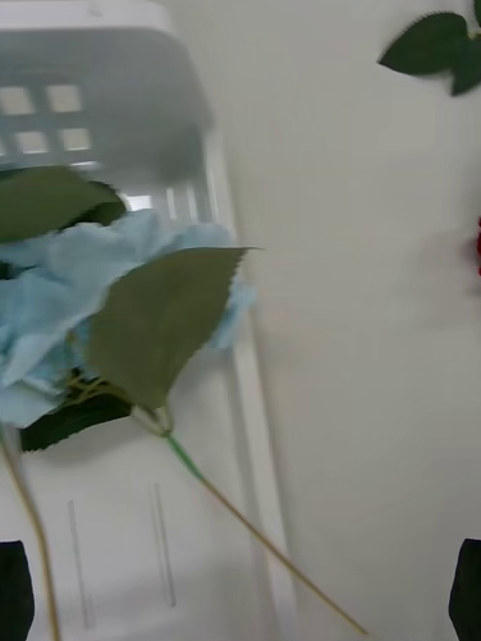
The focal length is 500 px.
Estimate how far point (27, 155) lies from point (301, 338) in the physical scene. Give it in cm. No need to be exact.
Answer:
The real-world distance between point (301, 338) and point (27, 155) is approximately 21 centimeters.
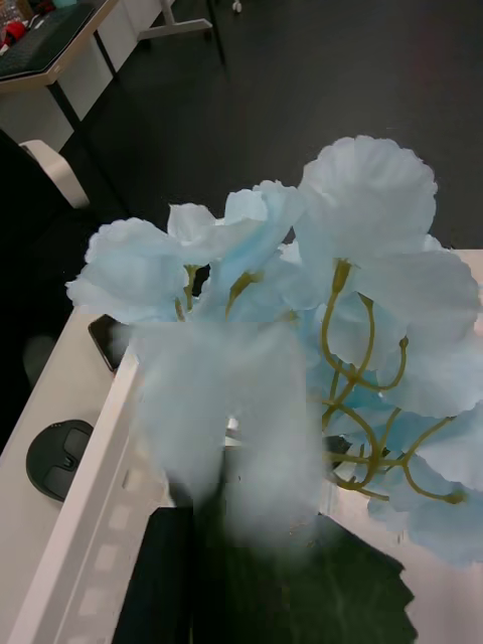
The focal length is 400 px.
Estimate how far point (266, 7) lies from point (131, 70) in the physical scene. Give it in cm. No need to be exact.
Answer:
The real-world distance between point (131, 70) and point (266, 7) is approximately 99 centimeters.
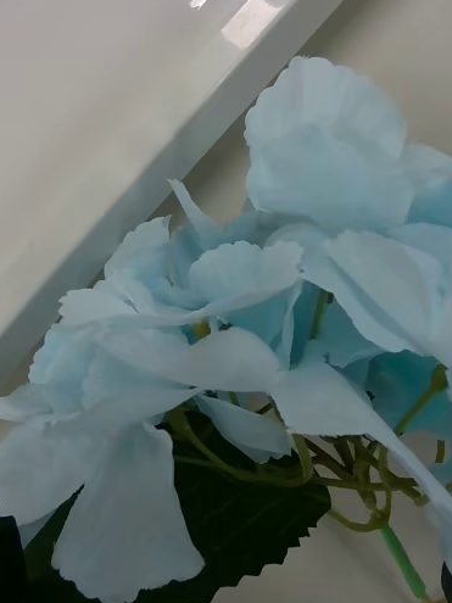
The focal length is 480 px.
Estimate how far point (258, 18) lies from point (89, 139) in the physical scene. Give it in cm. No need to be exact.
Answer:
The real-world distance between point (89, 139) and point (258, 18) is approximately 7 centimeters.
